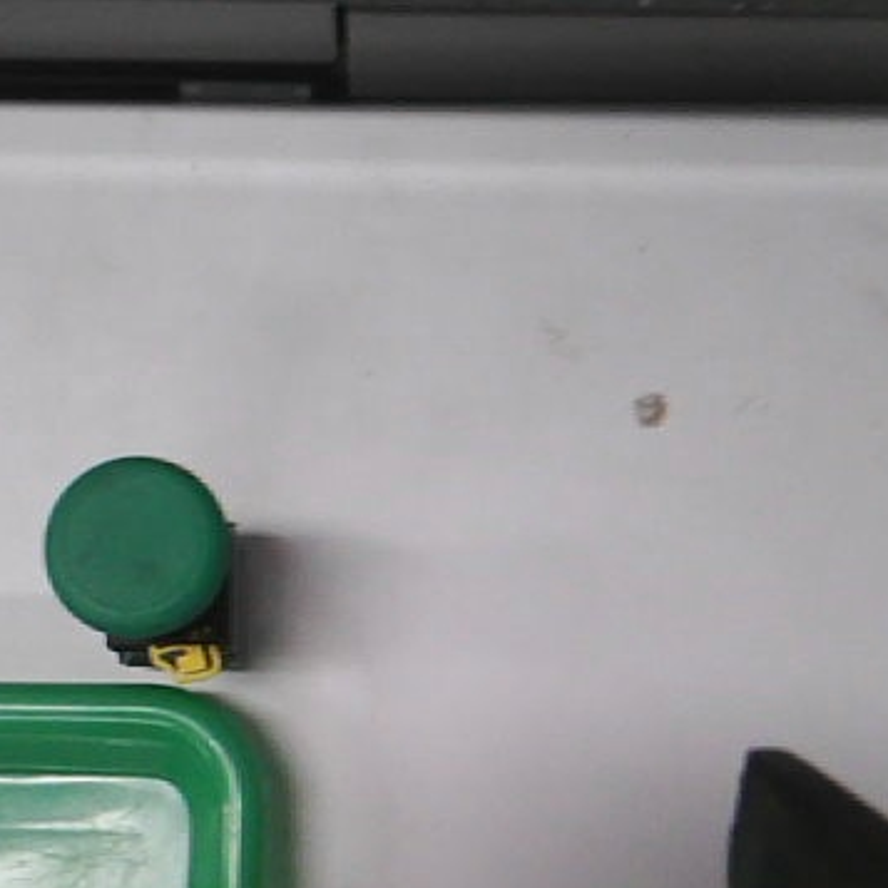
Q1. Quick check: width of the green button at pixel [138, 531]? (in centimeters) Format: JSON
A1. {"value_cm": 3.7}

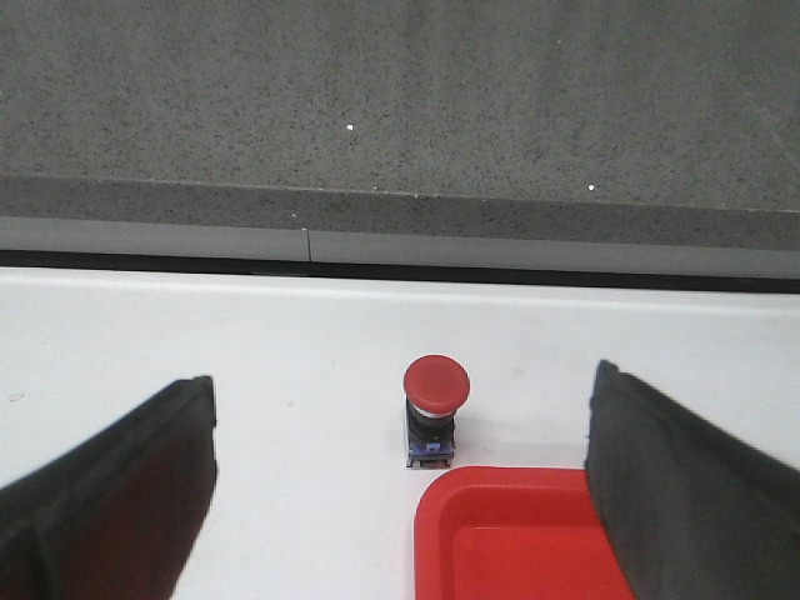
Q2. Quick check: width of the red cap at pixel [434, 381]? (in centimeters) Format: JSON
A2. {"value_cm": 3.8}

